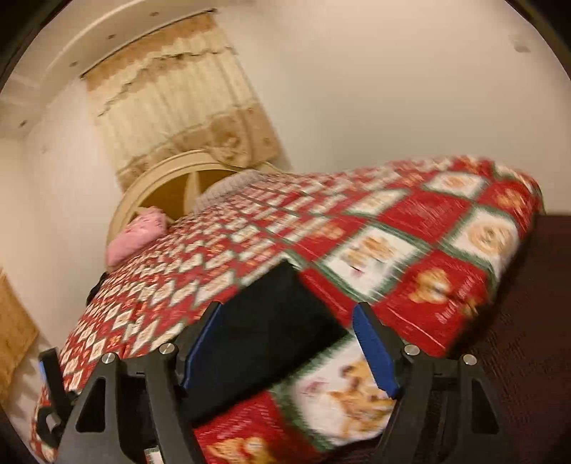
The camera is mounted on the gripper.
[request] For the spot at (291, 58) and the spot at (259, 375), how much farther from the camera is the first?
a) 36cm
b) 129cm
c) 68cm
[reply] b
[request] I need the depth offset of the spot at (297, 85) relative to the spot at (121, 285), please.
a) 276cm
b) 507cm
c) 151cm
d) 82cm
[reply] d
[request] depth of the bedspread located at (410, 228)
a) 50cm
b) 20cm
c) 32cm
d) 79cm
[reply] b
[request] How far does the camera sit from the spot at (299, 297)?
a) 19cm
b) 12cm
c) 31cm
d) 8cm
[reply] a
